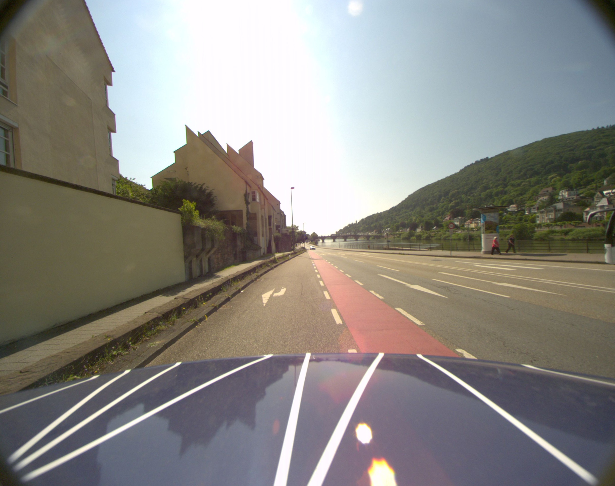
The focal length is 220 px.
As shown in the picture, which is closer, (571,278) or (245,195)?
(571,278)

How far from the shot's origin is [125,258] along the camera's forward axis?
19.6 feet

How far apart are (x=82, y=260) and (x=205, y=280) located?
19.3ft

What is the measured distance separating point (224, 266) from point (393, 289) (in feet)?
37.8

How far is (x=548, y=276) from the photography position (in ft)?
32.1

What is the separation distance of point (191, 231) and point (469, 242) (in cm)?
2790

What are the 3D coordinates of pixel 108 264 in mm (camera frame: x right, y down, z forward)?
(-4969, 465, 5356)

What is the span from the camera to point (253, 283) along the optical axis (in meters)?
9.45

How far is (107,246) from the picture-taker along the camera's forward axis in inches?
211

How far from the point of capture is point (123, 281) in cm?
583

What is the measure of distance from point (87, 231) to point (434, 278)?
12.0 metres

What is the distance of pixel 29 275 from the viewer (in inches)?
146

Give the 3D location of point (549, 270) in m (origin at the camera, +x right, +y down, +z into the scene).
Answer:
(12.86, 1.34, 11.55)

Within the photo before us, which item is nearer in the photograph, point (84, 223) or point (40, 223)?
point (40, 223)

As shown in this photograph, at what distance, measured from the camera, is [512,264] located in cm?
1423

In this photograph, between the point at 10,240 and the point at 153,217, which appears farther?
the point at 153,217

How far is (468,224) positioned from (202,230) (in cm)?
2723

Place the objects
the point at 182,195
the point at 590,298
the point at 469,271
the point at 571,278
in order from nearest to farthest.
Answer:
the point at 590,298 < the point at 571,278 < the point at 469,271 < the point at 182,195

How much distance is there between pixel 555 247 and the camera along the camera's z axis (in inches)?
673

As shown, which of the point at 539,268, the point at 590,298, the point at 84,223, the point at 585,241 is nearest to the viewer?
the point at 84,223

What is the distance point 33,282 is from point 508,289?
39.5 ft

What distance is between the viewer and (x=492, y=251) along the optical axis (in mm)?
18725

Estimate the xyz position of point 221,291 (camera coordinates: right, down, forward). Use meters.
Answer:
(-2.86, 1.51, 7.03)
